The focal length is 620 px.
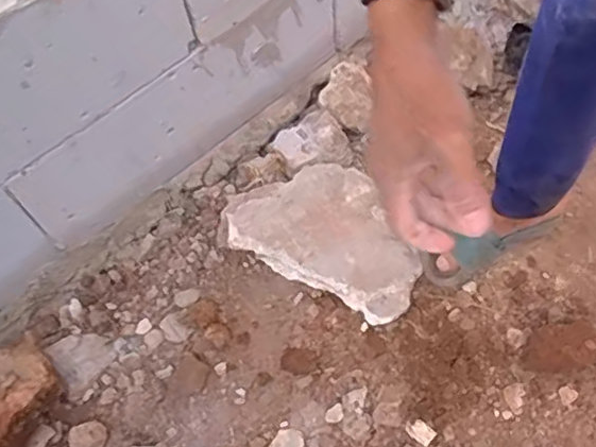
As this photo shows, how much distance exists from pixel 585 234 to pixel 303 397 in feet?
1.775

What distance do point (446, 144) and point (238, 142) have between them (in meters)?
0.787

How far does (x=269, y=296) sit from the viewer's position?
1.016 metres

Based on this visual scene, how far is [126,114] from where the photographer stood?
93.5 centimetres

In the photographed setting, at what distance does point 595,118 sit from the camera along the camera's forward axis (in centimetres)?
72.4

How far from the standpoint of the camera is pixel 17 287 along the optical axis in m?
0.992

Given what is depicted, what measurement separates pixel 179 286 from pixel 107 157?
23.2cm

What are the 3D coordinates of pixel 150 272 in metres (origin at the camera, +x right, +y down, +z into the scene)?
(-0.235, 0.086, 1.062)

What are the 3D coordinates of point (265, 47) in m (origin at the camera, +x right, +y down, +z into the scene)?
(-0.045, -0.284, 1.056)

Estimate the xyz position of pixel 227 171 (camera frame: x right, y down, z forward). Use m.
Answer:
(-0.114, -0.087, 1.128)

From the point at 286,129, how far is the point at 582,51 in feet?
2.015

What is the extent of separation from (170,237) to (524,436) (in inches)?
25.51

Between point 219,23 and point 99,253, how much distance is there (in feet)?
1.355

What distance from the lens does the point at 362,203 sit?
3.437 feet

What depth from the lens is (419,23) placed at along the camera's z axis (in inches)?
14.49

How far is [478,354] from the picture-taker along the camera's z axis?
893 millimetres

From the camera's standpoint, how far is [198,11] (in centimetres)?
91.9

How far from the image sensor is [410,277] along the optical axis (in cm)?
96.3
